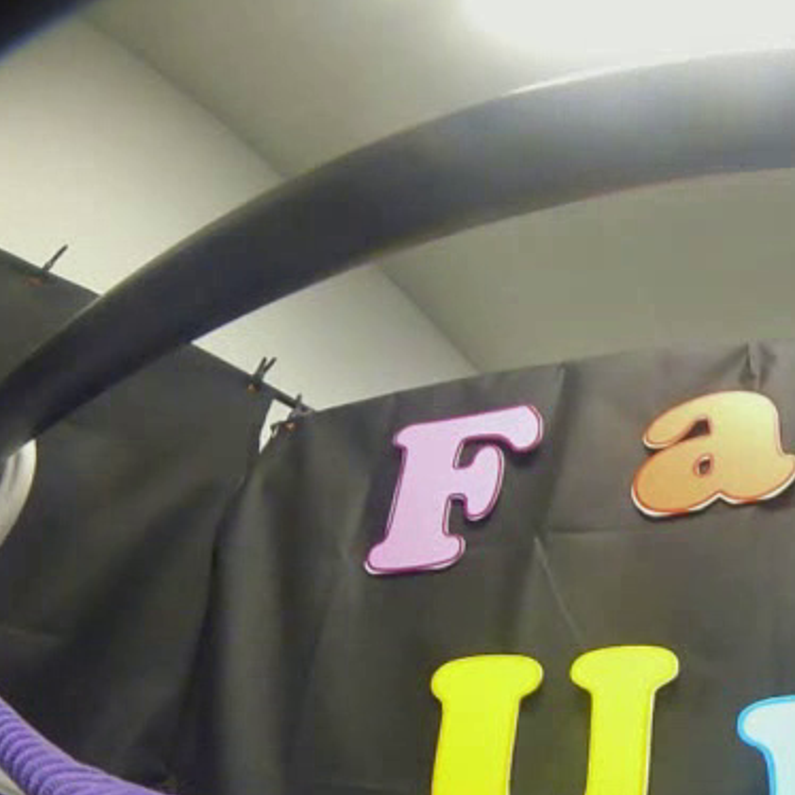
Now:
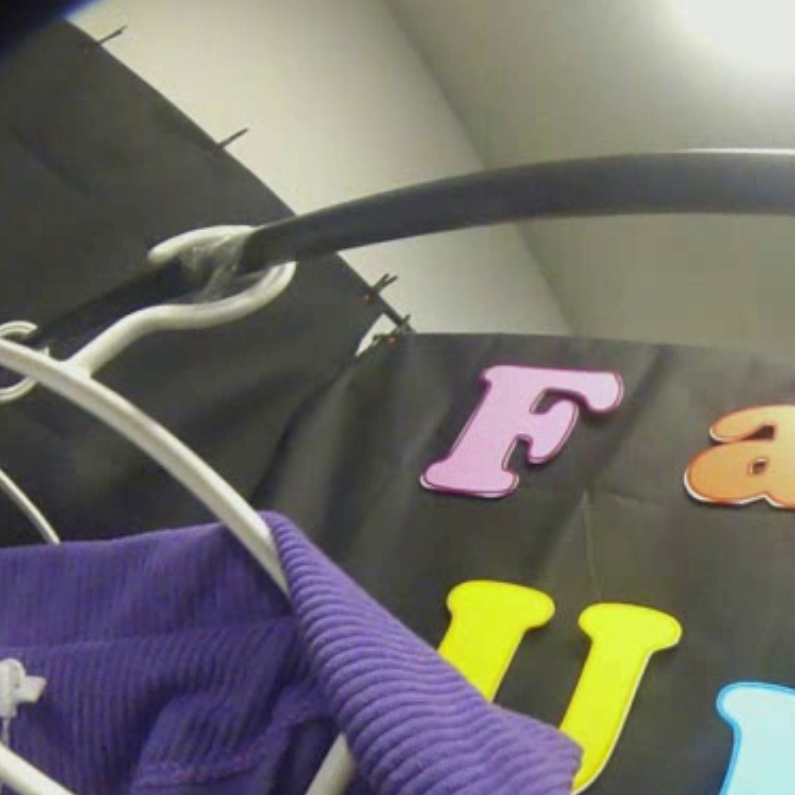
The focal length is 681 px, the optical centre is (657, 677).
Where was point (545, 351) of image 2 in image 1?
[450, 399]
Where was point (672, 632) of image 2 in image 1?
[669, 663]
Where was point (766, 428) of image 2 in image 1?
[699, 423]
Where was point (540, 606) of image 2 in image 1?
[528, 671]
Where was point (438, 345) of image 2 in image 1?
[340, 420]
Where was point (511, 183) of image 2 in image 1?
moved
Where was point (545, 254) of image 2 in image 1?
[419, 293]
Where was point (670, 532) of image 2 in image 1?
[635, 558]
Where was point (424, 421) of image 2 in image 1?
[349, 505]
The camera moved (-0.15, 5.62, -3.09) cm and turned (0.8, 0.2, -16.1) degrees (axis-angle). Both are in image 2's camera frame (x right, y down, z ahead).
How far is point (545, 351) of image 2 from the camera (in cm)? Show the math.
In image 1: (450, 399)
Lens distortion: too large to triangulate
Estimated depth ≈ 112.0 cm
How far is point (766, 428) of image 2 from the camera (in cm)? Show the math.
In image 1: (699, 423)
Lens distortion: too large to triangulate
Estimated depth ≈ 97.0 cm
